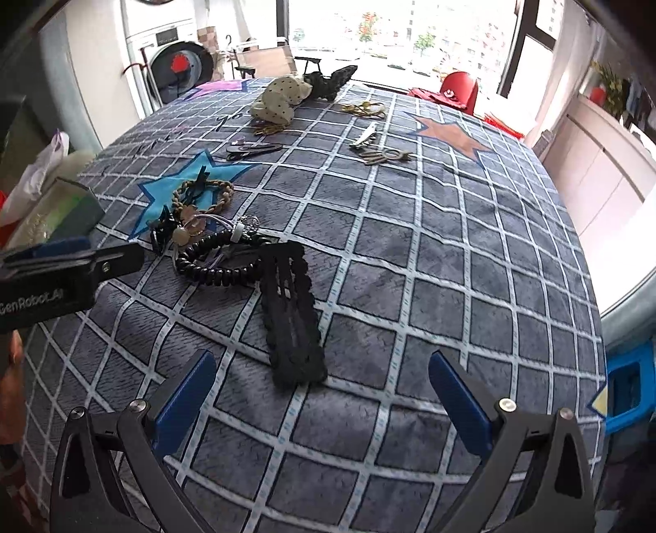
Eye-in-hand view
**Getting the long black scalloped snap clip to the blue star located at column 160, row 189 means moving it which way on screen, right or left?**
left

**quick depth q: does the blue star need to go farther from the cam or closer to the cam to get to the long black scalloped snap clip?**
closer

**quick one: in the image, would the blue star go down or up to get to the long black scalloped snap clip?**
down

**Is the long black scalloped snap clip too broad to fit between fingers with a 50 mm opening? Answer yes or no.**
no

